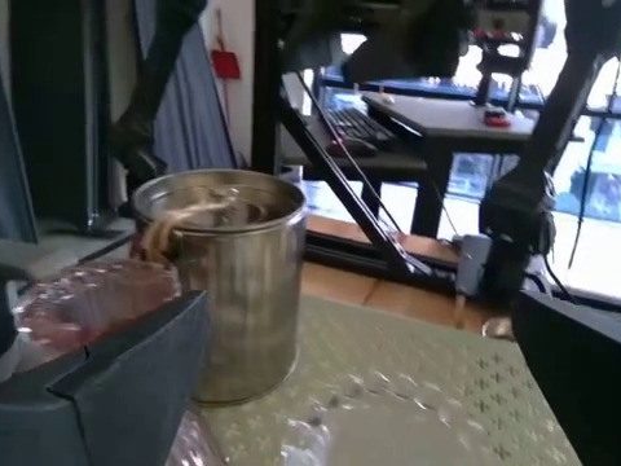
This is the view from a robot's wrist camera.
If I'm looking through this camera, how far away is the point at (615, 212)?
2.939 metres.
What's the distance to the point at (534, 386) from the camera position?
0.201 metres.
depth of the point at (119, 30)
0.800 metres.
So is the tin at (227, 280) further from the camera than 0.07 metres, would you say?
Yes.
